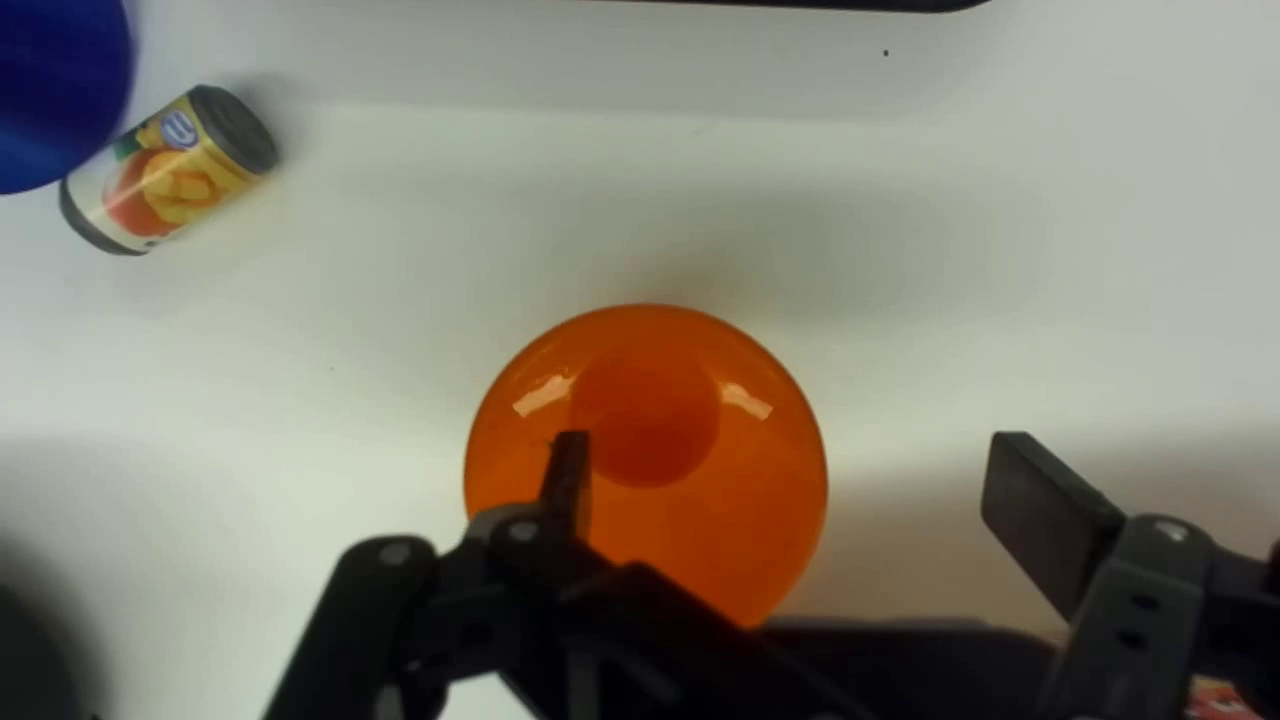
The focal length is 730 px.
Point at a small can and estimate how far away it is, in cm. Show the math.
Pixel: (197, 153)
Edges: (77, 232), (255, 116)
Apparent span = √((255 − 77)² + (232 − 116)²) = 212 px
Physical span ≈ 5.7 cm
Distance from the camera = focal length × physical span ÷ apparent span = 730 × 5.7 ÷ 212 = 19.6 cm
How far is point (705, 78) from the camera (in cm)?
22.0
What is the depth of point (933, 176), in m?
0.224
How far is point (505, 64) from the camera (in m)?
0.220
